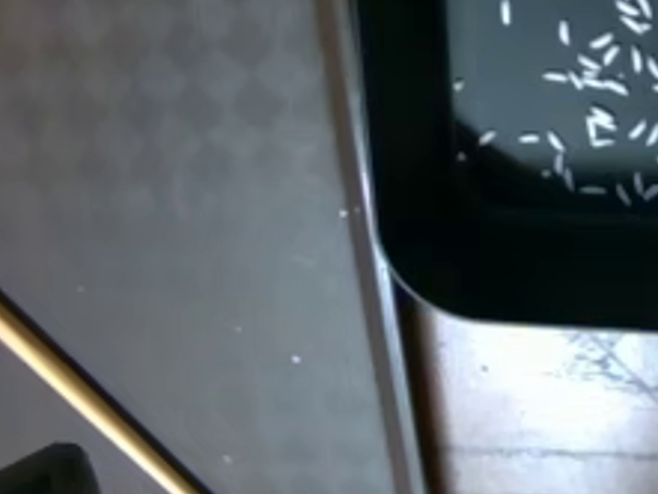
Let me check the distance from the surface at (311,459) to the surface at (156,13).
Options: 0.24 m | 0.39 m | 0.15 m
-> 0.15 m
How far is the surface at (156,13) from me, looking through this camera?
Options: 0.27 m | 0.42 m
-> 0.27 m
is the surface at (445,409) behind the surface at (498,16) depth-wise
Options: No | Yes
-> Yes
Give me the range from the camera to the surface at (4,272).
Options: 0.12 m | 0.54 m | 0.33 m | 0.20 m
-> 0.33 m
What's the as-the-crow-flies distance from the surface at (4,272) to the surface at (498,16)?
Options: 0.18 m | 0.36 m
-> 0.18 m
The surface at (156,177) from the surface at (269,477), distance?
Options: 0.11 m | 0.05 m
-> 0.11 m
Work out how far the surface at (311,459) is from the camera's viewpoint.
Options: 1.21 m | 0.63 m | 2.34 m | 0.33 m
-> 0.33 m
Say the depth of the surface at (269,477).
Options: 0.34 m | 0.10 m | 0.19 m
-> 0.34 m
